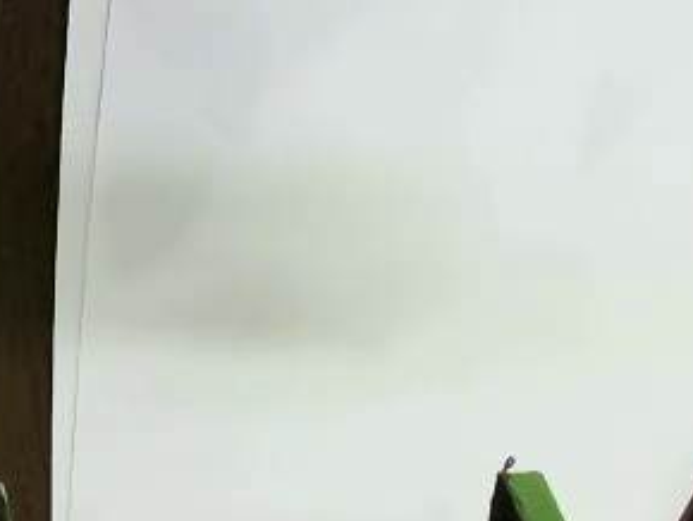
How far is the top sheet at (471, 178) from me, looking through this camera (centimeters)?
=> Around 20.0 cm
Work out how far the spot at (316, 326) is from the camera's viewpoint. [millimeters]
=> Around 204 mm
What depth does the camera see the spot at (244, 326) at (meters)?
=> Around 0.197 m
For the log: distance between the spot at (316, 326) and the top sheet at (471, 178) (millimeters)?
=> Around 51 mm
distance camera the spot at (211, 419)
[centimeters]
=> Around 20.7 cm
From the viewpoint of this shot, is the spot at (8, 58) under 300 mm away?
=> Yes
